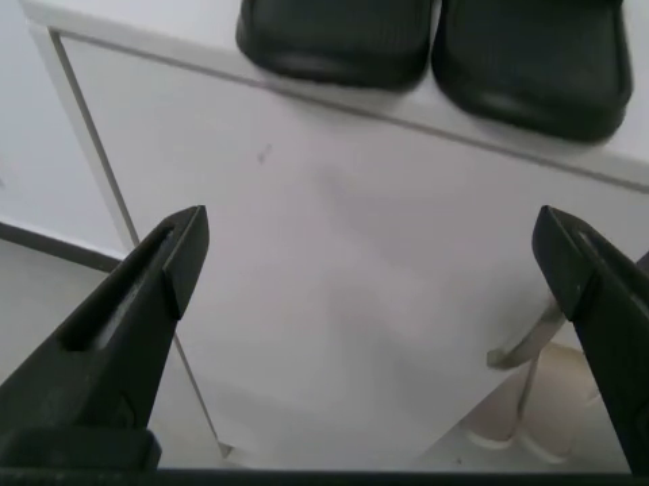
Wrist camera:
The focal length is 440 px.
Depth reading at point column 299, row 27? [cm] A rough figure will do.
around 16cm
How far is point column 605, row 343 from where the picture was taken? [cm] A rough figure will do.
around 9cm
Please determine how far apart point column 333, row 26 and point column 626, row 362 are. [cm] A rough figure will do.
around 15cm
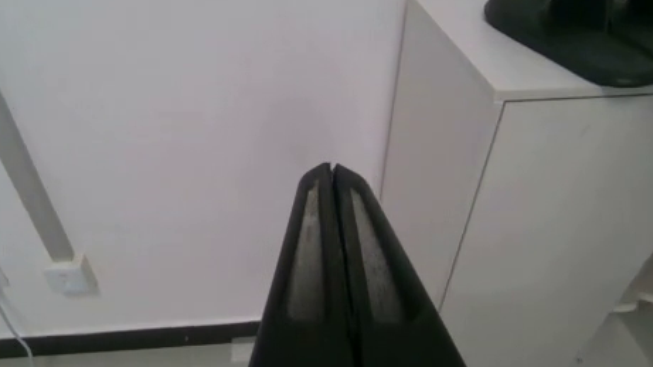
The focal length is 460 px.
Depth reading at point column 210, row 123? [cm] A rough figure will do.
around 58cm
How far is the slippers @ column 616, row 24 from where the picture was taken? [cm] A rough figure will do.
around 41cm
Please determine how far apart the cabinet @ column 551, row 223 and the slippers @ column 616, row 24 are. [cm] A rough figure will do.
around 17cm
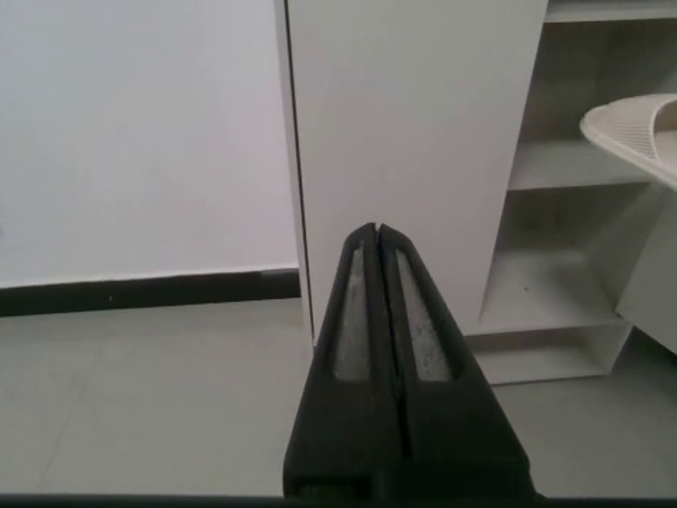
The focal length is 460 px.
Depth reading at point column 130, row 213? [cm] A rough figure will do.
around 68cm
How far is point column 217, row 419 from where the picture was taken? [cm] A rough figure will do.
around 62cm
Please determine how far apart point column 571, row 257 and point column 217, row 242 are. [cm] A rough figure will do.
around 54cm
